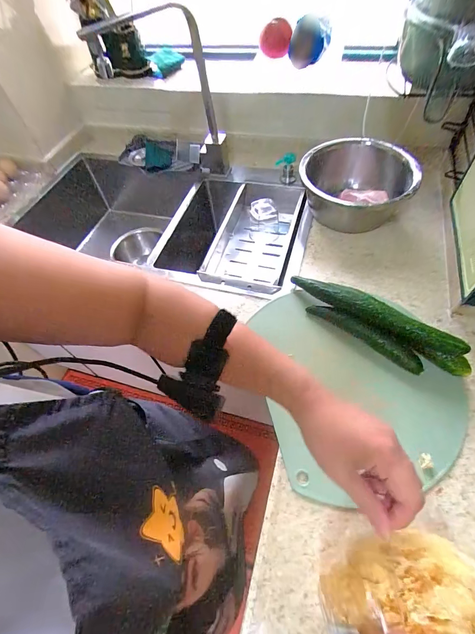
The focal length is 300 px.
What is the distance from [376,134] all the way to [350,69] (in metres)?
0.219

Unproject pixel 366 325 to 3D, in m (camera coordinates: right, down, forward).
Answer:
(0.205, 0.013, 0.483)

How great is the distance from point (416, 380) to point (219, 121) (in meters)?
0.790

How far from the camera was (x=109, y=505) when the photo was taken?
0.175 meters

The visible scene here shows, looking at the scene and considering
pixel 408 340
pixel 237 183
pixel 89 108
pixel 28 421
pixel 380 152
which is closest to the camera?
pixel 28 421

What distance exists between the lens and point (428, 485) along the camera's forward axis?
0.393 meters

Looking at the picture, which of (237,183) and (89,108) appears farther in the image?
(89,108)

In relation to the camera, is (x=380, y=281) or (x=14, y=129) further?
(x=14, y=129)

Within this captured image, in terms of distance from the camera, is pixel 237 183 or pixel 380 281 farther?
pixel 237 183

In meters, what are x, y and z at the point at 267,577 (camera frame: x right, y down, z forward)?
(0.035, 0.303, 0.355)

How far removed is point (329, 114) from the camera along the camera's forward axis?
0.720 metres

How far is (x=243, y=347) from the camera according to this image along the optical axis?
28.4cm

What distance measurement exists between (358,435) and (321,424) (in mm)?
32

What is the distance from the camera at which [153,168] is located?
83.9 cm

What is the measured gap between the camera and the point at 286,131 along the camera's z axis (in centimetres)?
79.1

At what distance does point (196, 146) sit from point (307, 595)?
0.859m

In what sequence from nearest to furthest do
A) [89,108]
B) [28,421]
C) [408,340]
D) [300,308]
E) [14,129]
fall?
[28,421], [408,340], [300,308], [14,129], [89,108]

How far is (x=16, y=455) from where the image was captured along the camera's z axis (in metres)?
0.148

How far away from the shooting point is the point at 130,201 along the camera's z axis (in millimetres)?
1010

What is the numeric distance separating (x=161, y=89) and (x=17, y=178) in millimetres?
499

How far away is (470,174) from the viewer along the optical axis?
0.549m

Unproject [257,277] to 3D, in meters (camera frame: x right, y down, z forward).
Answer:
(0.046, -0.090, 0.693)

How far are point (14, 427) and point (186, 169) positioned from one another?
0.787 meters
